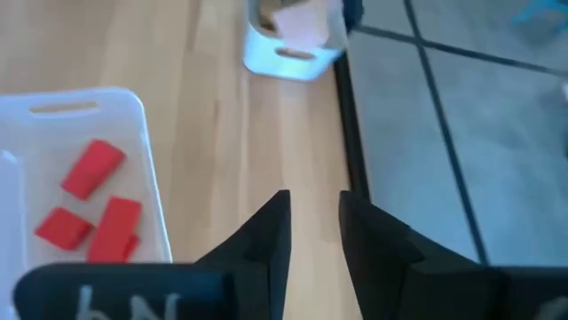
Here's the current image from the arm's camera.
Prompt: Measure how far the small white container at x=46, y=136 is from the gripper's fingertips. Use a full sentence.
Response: Distance from the claw tips to the small white container at x=46, y=136 is estimated at 12.9 inches.

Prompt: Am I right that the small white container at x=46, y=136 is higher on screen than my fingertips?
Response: Yes.

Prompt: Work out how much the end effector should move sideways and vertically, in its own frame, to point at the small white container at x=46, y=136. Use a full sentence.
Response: The sideways and vertical offset from the gripper's axis to the small white container at x=46, y=136 is 10.4 inches left and 1.1 inches down.

